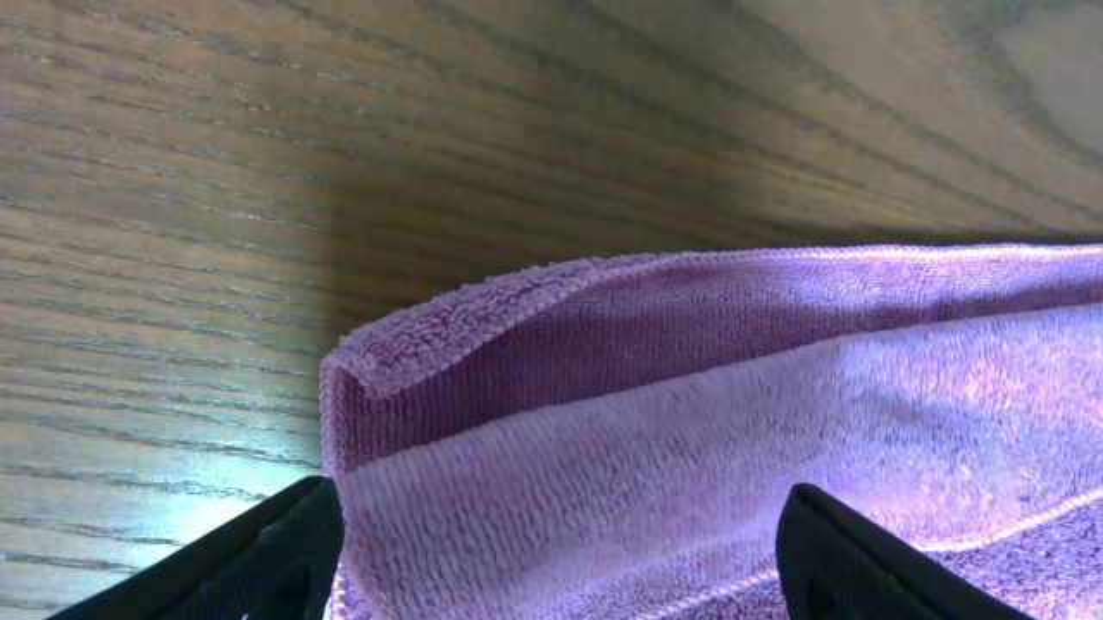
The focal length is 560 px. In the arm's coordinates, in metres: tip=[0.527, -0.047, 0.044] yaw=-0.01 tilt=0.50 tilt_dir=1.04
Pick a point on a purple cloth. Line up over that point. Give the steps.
Purple cloth: pixel (583, 414)
Where the gripper would land: (522, 469)
Gap right in the image ≈ 0.014 m
Gap up in the image ≈ 0.011 m
Image right, in the arm's axes = (cos(yaw), sin(yaw)) = (cos(-0.01), sin(-0.01)) = (1.000, -0.010)
Image up, in the arm's axes = (-sin(yaw), cos(yaw)) = (0.010, 1.000)
Move = gap right × image right + gap up × image up = 0.014 × (1.000, -0.010) + 0.011 × (0.010, 1.000) = (0.014, 0.011) m
New position = tip + move = (0.527, -0.047) + (0.014, 0.011) = (0.541, -0.036) m
Length of the move = √(0.014² + 0.011²) = 0.018 m
Already lined up (within 0.02 m)? 0.018 < 0.02, so yes
